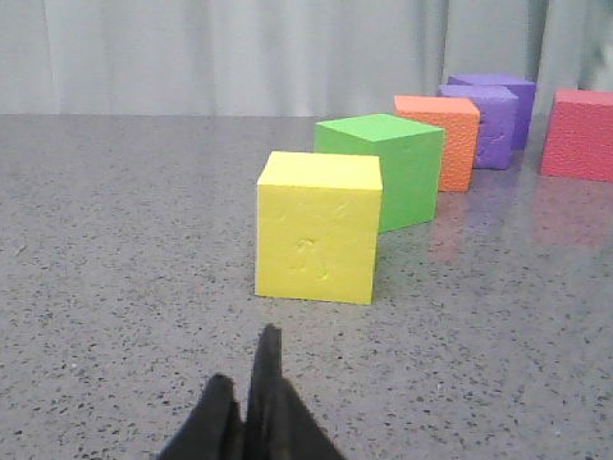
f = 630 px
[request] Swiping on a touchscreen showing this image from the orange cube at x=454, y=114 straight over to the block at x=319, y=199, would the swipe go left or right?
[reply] left
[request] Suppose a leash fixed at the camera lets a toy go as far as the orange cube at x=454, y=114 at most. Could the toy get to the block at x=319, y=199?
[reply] yes
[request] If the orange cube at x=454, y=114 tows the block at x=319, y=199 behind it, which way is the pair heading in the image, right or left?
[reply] right
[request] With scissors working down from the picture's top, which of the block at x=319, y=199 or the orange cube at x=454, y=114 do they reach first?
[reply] the orange cube
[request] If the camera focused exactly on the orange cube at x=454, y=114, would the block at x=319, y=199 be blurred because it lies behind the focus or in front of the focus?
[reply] in front of the focus
